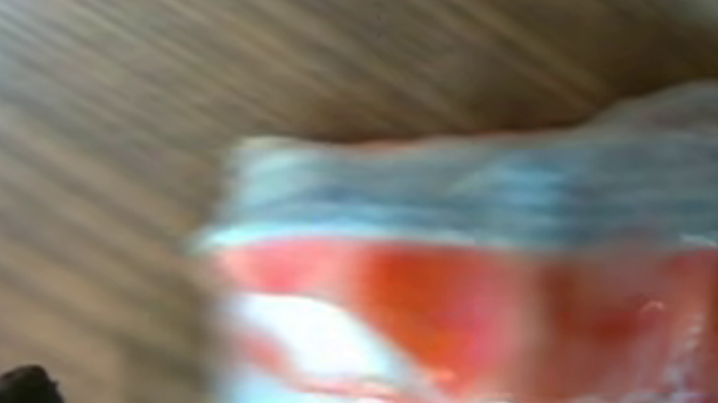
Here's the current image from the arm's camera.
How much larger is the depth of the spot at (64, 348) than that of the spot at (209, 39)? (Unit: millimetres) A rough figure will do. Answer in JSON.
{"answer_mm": 22}

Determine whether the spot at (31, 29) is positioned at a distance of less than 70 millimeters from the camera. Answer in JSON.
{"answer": false}

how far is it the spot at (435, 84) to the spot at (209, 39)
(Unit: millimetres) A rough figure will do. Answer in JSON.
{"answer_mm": 27}

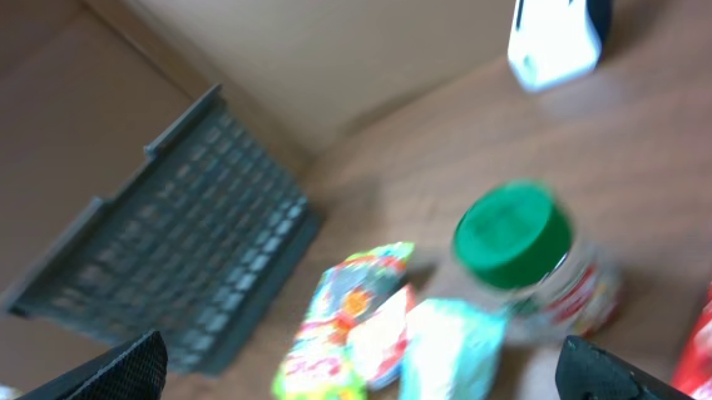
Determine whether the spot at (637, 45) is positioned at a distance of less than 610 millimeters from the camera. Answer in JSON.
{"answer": true}

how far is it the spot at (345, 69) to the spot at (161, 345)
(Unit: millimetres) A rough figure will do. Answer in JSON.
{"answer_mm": 800}

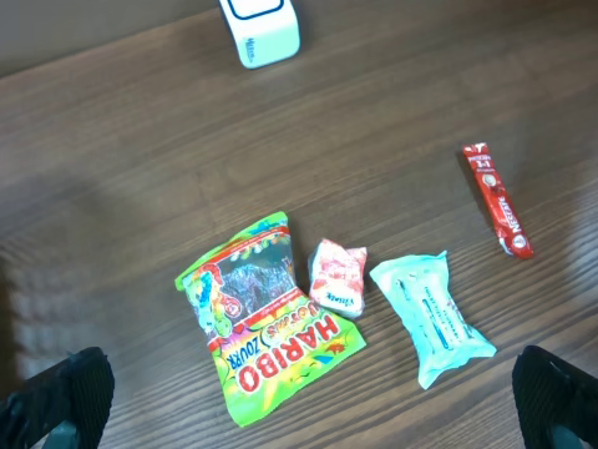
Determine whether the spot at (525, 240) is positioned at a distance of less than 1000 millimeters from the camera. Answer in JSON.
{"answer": true}

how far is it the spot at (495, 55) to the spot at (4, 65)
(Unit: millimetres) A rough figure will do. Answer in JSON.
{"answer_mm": 705}

